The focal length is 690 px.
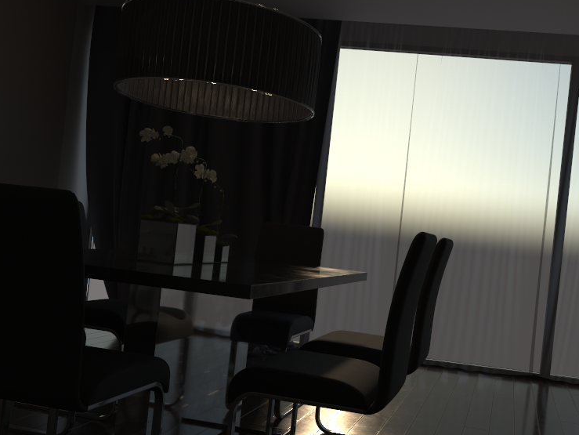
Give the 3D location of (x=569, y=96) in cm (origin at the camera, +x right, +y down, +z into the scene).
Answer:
(214, -93, 510)

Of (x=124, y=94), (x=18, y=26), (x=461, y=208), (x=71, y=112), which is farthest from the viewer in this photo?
(x=71, y=112)

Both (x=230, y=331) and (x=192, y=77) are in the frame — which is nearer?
(x=192, y=77)

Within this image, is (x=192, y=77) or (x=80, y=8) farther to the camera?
(x=80, y=8)

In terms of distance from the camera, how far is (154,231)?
2.52m

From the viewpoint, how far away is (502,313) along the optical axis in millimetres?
5169

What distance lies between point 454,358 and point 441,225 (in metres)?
1.04

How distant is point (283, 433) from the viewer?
310cm

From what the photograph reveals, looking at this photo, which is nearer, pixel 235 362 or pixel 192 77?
pixel 192 77

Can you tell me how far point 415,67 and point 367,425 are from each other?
305 centimetres

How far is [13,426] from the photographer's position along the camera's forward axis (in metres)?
2.90

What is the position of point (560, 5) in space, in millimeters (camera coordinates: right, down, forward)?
(1685, -1317, 4180)

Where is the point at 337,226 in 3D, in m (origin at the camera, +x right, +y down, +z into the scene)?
(0.38, 0.08, 5.49)

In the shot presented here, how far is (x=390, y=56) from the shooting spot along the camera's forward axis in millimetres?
5386

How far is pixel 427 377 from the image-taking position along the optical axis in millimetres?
4799

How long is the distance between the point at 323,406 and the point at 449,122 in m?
3.63

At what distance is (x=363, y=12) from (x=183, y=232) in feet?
9.39

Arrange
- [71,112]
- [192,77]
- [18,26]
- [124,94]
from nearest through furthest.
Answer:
1. [192,77]
2. [124,94]
3. [18,26]
4. [71,112]

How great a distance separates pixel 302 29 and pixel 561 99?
3.22 m

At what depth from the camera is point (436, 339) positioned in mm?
5236

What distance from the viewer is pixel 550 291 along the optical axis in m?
5.08

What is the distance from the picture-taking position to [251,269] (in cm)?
272

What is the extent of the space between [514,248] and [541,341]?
735 mm
